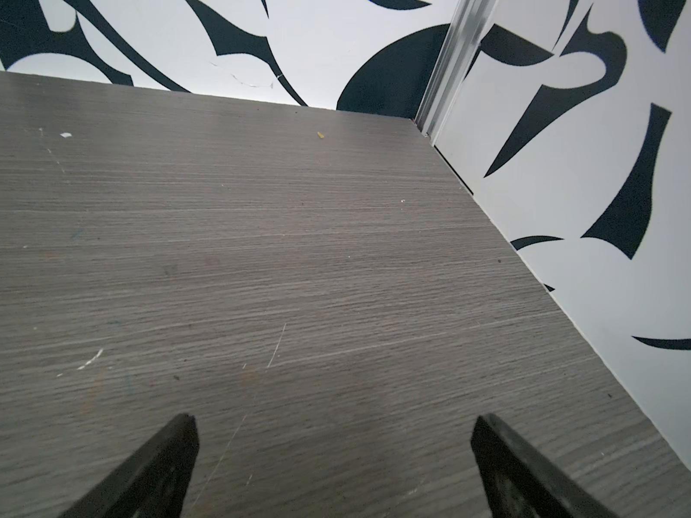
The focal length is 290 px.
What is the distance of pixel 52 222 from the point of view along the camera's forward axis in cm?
19.0

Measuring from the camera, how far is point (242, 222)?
0.762 feet

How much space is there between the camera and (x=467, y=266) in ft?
0.864

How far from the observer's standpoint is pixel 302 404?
0.155 metres

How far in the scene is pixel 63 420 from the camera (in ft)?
0.415

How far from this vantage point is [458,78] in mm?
438

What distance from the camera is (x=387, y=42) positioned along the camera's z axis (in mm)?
406

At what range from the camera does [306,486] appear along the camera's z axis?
0.133 metres

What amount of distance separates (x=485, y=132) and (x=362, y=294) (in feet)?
1.059

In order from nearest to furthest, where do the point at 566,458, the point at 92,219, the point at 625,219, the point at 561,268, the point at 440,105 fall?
the point at 566,458
the point at 92,219
the point at 625,219
the point at 561,268
the point at 440,105

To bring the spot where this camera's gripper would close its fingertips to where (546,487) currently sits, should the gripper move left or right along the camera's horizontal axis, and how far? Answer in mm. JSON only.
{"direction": "right", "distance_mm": 48}

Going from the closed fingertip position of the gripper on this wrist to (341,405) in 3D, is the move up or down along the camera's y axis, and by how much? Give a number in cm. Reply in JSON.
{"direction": "down", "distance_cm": 2.4}

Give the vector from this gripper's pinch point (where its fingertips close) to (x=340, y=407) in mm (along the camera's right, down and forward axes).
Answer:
(1, 25, 66)

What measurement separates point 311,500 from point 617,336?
305 mm

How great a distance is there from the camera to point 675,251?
237 millimetres

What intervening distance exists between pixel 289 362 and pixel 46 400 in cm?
11.2

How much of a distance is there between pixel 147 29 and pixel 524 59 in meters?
0.436

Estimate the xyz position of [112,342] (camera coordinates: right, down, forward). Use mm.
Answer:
(-126, 42, 152)

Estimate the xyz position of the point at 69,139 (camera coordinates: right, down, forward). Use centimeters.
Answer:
(-24.0, -9.8, 24.8)

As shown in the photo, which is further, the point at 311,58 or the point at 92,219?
the point at 311,58

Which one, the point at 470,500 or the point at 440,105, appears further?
the point at 440,105

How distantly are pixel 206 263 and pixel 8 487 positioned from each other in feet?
0.413

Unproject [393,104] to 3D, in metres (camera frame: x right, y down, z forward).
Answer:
(0.075, -0.232, 0.471)

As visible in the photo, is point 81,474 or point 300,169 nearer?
point 81,474

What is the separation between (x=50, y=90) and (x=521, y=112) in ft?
1.679

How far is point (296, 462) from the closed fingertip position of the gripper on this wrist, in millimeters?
63

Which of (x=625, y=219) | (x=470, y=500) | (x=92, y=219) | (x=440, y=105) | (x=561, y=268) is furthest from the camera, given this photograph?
(x=440, y=105)
